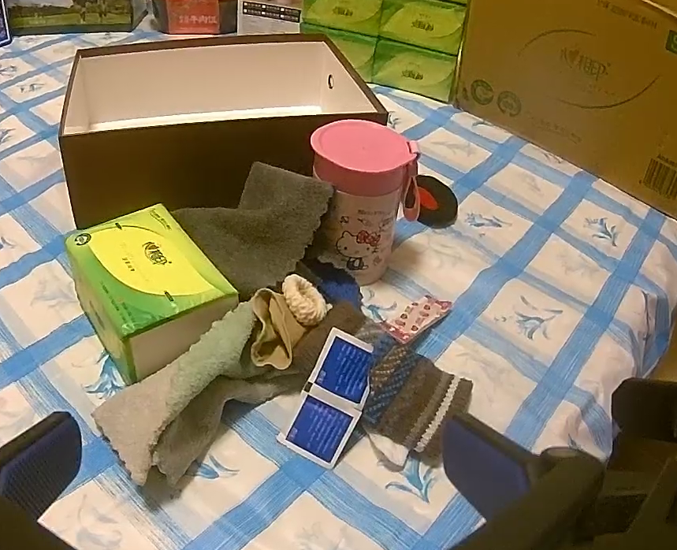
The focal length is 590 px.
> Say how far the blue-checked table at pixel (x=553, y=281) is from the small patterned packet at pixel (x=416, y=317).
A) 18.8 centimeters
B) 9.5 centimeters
A
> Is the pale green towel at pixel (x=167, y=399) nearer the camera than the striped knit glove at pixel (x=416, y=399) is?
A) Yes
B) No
A
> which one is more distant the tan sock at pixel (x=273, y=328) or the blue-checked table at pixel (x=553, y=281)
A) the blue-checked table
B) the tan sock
A
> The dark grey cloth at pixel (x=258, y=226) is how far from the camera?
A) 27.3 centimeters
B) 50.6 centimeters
B
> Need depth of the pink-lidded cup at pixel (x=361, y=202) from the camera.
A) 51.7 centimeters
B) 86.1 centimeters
A
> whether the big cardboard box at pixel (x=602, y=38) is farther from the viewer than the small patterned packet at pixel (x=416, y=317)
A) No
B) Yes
B
